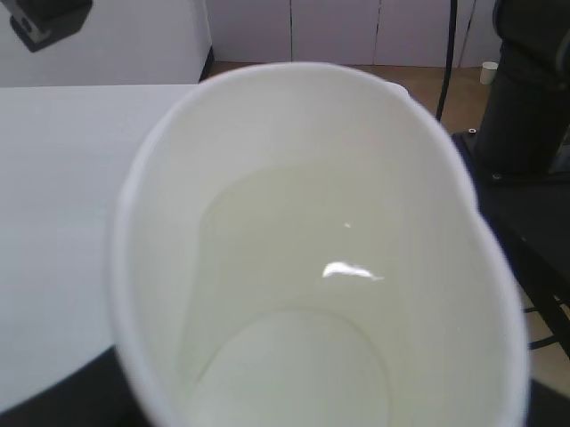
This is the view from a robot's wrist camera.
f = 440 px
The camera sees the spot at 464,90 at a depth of 233 cm.
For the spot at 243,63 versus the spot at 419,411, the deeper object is the spot at 243,63.
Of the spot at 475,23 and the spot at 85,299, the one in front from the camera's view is the spot at 85,299.
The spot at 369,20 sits 219 cm from the camera.
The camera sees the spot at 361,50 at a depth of 229 cm.
